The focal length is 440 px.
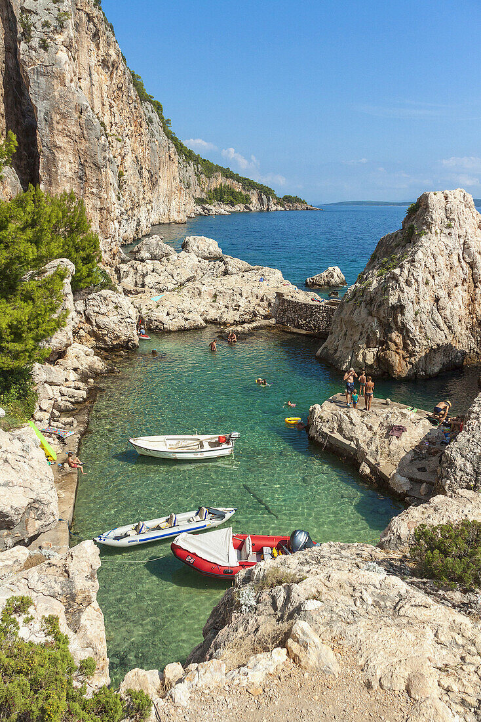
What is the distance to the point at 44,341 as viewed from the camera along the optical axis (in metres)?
24.3

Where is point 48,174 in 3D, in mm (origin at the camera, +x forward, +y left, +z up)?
(38125, 16766, 16250)

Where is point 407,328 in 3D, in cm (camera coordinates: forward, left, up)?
(2694, -1035, 200)

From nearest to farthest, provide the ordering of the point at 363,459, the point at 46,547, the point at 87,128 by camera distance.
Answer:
the point at 46,547
the point at 363,459
the point at 87,128

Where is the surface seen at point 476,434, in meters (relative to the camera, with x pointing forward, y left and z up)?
(13.79, -7.47, -2.31)

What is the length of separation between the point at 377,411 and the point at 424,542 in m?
12.0

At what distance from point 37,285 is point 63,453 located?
7676mm

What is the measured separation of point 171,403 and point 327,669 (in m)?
18.8

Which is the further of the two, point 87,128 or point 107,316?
point 87,128

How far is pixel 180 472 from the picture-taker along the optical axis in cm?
1847

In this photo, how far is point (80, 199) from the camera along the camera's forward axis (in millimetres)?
37812

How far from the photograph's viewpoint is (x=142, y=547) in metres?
14.4

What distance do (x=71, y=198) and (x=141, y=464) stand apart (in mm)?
26590

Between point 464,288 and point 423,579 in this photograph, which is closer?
point 423,579

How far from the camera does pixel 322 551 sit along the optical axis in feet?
32.8

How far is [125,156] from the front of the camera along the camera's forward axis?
6253 centimetres

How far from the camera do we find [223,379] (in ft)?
91.6

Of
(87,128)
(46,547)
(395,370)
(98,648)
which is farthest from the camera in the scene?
(87,128)

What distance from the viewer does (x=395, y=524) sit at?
34.2ft

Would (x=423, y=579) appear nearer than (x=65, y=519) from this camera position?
Yes

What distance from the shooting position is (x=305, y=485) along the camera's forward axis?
17578mm

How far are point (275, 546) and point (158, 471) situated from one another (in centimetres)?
681

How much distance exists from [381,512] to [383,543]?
6.14m
